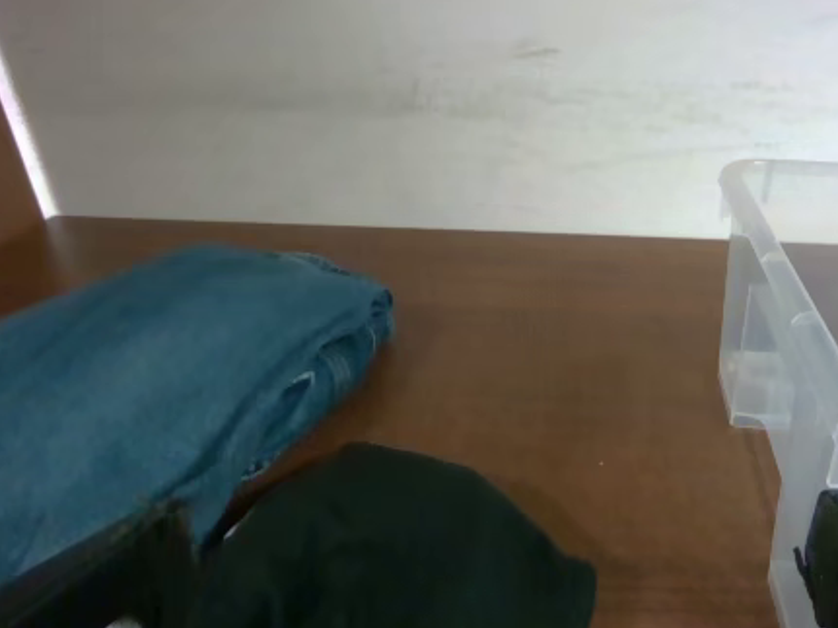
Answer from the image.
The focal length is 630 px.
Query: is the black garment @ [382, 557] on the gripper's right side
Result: No
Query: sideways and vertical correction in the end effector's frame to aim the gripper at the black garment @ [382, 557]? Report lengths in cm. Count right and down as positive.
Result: (-5.0, 12.8)
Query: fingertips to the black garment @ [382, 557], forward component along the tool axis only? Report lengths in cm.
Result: 11.0
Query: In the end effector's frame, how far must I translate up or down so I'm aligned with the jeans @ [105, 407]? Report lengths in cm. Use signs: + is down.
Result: 10.3
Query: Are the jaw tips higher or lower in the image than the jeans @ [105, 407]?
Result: Lower
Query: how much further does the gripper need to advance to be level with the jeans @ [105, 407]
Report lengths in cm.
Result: 17.6
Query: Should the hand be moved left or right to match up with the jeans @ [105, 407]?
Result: left
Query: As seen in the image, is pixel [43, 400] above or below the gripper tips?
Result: Above
